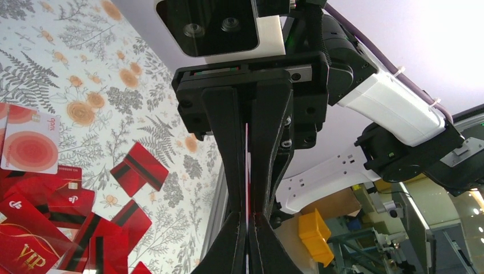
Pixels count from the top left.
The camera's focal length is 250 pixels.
### Facing the lens head-on, would the red vip card at <132, 219> be off to your right or left?
right

### Were the photo reflected across its vertical midline, where would the red credit card at <140, 160> end up, right or left?
right

